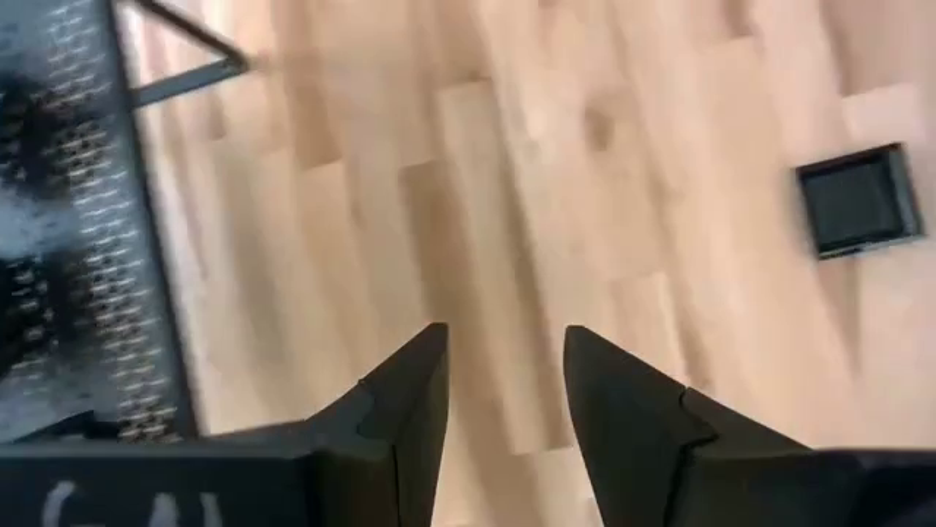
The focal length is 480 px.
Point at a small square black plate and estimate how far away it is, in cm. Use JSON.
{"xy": [863, 211], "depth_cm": 30.5}
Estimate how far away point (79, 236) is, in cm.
25.4
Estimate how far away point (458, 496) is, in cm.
36.2
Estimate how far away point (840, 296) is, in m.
0.32
